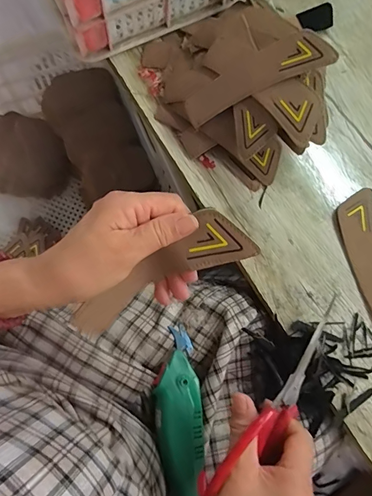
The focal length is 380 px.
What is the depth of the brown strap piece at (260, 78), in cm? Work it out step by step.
Edges: (185, 110), (327, 42)
Physical size: about 16.5 cm
Apparent size = sqrt((327 - 185)^2 + (110 - 42)^2) = 157 px
Distance from the camera = focal length * physical size / apparent size = 380 * 16.5 / 157 = 39.9 cm
